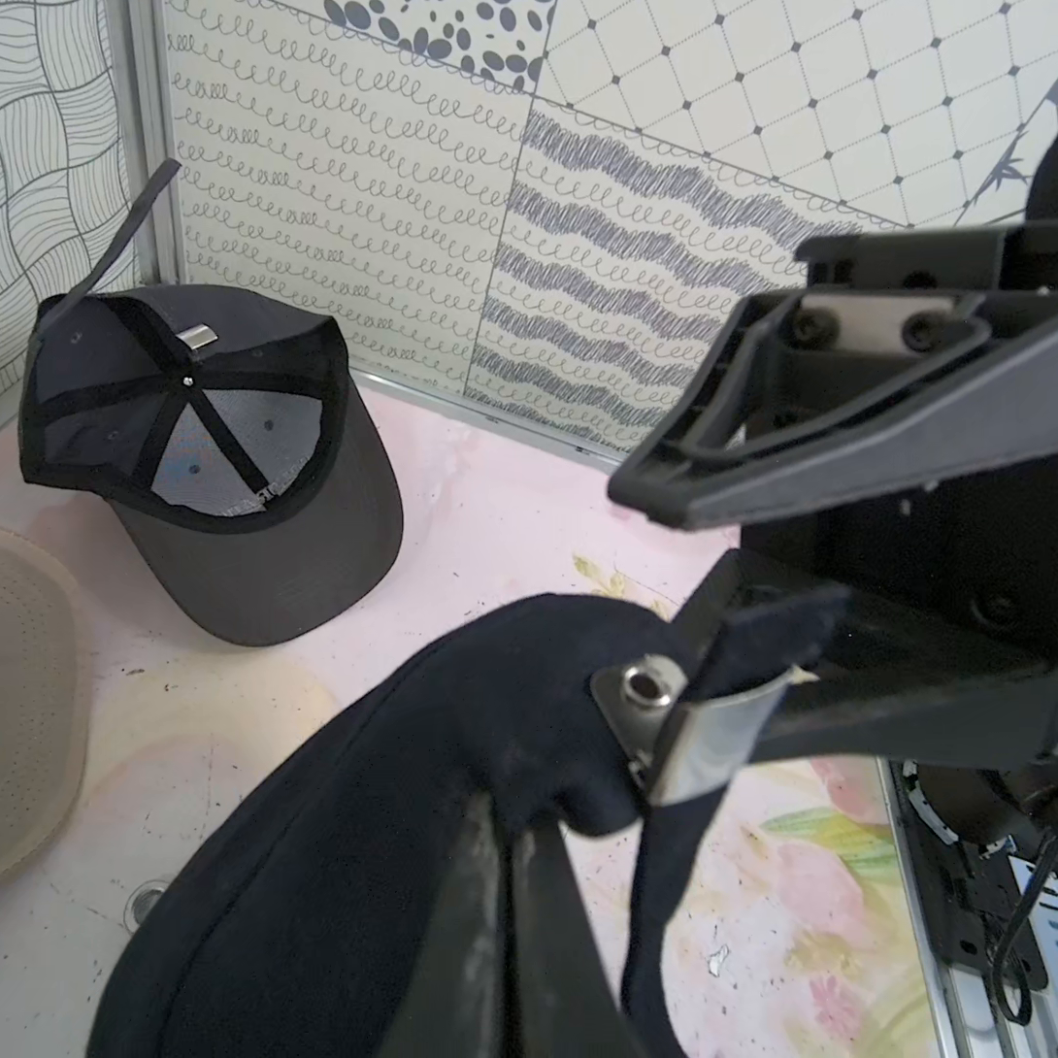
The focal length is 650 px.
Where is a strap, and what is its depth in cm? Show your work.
Position in the image: (169, 166)
Opposite edges: (39, 342), (177, 162)
Size in pixels = √((177 − 39)² + (342 − 162)²) = 227 px
Physical size ≈ 13.0 cm
Distance from the camera = focal length × physical size ÷ size in pixels = 650 × 13.0 ÷ 227 = 37.2 cm
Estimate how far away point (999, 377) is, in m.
0.10
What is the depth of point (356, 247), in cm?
65.0
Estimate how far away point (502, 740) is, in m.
0.09
